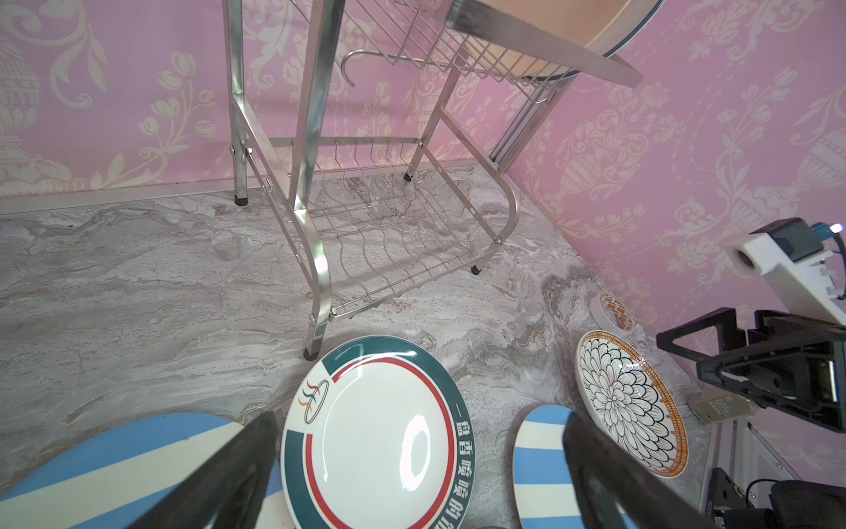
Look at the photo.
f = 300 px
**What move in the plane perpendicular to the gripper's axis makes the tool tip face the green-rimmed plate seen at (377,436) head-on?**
0.043 meters left, then 0.211 meters down

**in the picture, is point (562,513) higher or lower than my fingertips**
Lower

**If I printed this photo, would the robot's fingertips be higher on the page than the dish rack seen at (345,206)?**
No

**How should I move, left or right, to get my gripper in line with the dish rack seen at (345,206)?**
Left

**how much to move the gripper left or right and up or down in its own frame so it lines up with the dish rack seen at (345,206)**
0.118 meters left, then 0.060 meters down

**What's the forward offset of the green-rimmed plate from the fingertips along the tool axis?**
~0.143 meters

